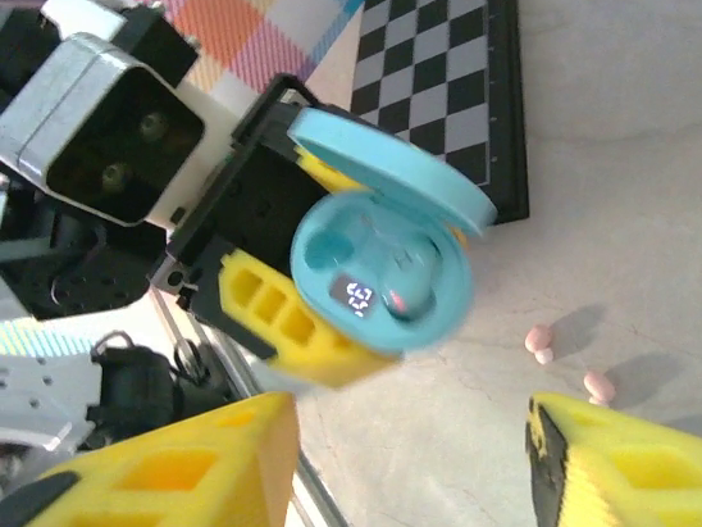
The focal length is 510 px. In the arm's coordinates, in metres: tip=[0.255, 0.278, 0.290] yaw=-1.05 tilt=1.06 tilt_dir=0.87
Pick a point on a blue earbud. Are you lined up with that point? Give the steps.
Blue earbud: pixel (405, 287)
Going straight down, the gripper lands at: (655, 477)
Error right in the image ≈ -0.015 m
Error up in the image ≈ 0.036 m
Image right, in the arm's axes = (cos(yaw), sin(yaw)) = (cos(-1.05), sin(-1.05)) = (0.498, -0.867)
Image up, in the arm's axes = (-sin(yaw), cos(yaw)) = (0.867, 0.498)
Move = error right × image right + error up × image up = -0.015 × (0.498, -0.867) + 0.036 × (0.867, 0.498) = (0.024, 0.031) m
New position = tip + move = (0.255, 0.278) + (0.024, 0.031) = (0.279, 0.309) m
Length of the move = √(0.024² + 0.031²) = 0.039 m
Lined up (within 0.02 m)? 0.039 ≥ 0.02, so no
